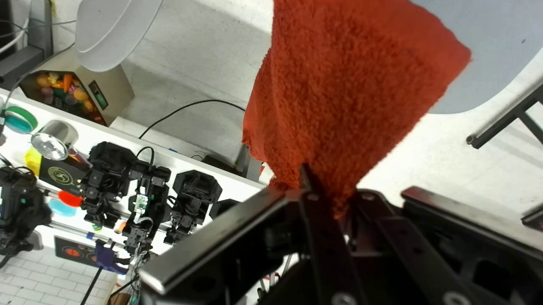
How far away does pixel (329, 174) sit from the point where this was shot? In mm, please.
The camera is 138 millimetres from pixel (329, 174).
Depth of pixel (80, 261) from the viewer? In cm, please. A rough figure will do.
Depth: 142 centimetres.
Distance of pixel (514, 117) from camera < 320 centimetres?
Yes.
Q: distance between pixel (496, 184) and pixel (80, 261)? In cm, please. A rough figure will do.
roughly 210 centimetres
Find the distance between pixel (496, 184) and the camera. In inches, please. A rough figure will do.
Roughly 65 inches from the viewpoint.
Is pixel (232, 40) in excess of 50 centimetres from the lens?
Yes.
